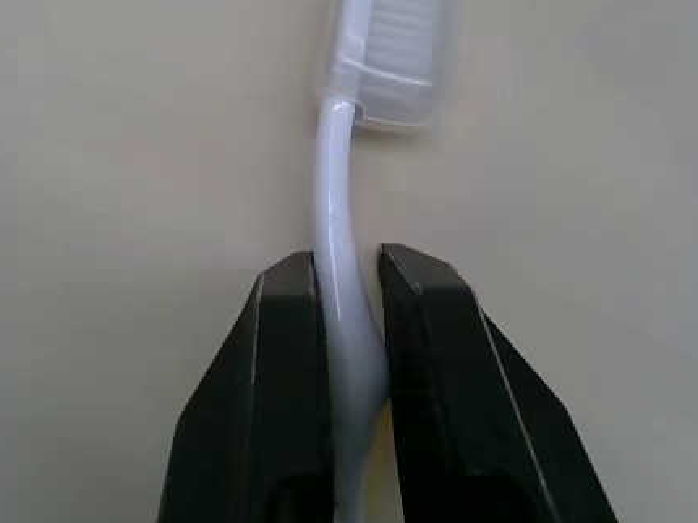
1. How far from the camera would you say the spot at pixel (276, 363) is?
approximately 6.6 centimeters
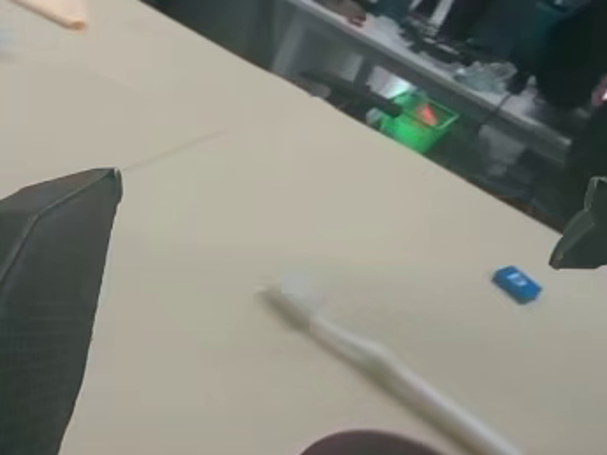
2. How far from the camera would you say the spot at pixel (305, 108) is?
approximately 78.4 centimeters
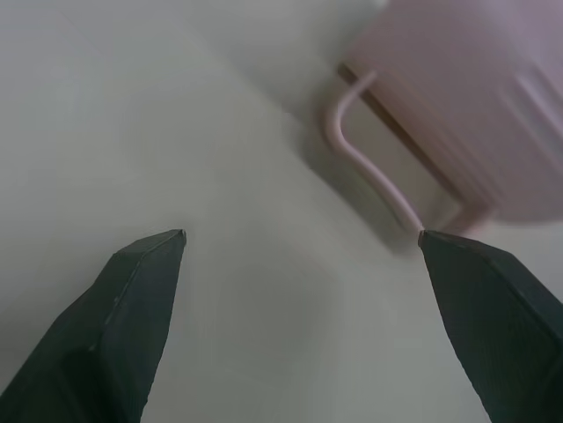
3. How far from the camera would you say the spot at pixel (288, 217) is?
approximately 12.1 centimeters
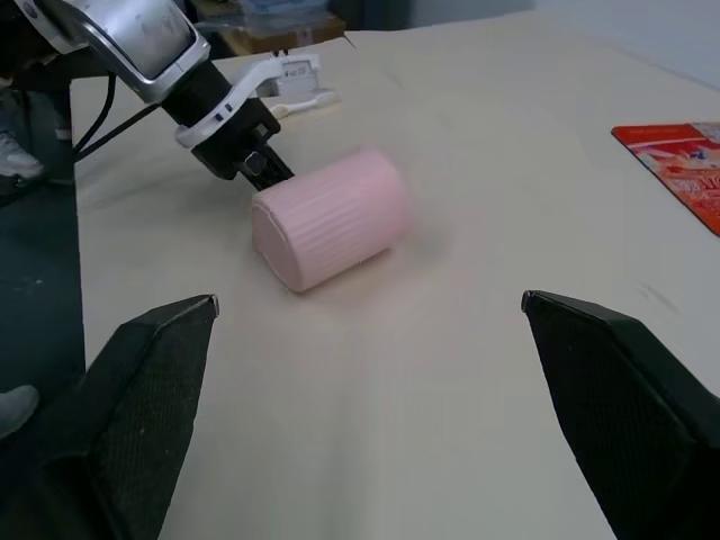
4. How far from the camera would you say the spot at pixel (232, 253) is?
approximately 35.4 centimeters
